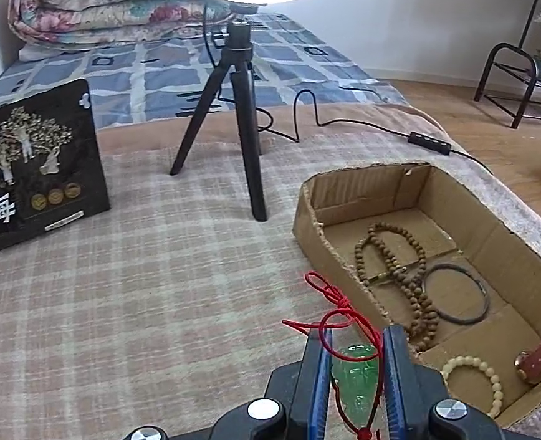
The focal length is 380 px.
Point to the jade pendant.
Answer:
[353,384]

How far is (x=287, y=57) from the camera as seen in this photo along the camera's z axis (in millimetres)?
935

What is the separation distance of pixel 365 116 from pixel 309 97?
0.427 ft

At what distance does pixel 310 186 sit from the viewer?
346 millimetres

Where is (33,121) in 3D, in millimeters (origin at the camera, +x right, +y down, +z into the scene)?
(-224, -90, 298)

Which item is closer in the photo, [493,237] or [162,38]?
[493,237]

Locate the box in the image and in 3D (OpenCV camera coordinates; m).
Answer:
(519, 283), at (0.230, 0.059, 0.301)

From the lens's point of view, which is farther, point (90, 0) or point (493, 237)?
point (90, 0)

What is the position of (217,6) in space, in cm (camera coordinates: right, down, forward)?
(-18.5, -62.1, 100.5)

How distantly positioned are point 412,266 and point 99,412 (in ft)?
0.97

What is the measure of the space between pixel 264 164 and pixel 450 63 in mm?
1899

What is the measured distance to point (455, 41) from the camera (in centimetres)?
178.4

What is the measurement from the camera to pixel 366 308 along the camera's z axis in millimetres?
246

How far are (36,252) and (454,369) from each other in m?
0.40

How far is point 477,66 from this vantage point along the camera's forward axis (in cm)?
191.6

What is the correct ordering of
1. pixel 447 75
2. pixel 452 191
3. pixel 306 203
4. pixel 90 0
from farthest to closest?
pixel 447 75 → pixel 90 0 → pixel 452 191 → pixel 306 203

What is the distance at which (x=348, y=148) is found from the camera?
0.53 metres

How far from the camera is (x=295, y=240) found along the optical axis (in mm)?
374

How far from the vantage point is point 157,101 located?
66.1cm
